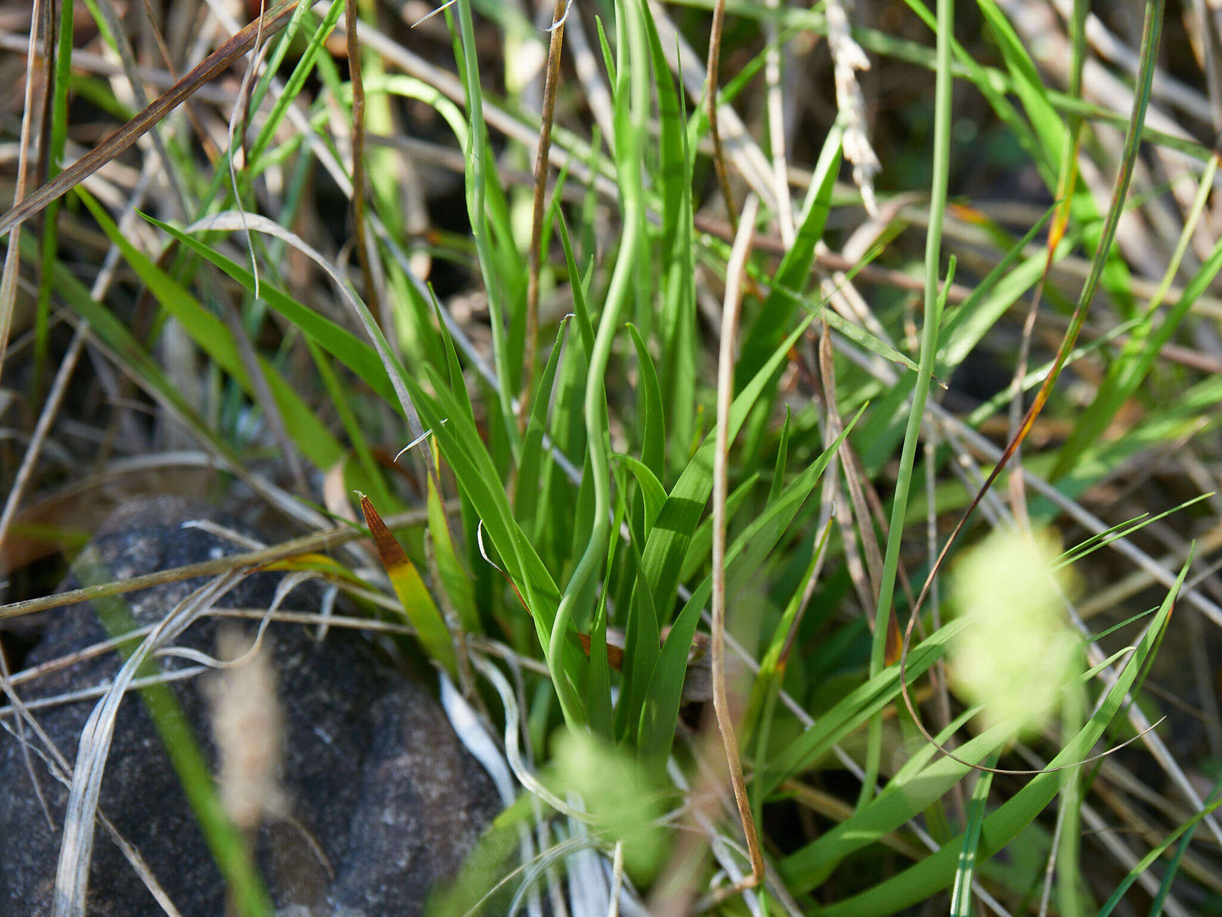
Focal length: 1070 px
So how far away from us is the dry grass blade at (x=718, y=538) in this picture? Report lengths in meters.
Roughly 0.21 meters.
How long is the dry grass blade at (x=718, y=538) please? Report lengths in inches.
About 5 inches.
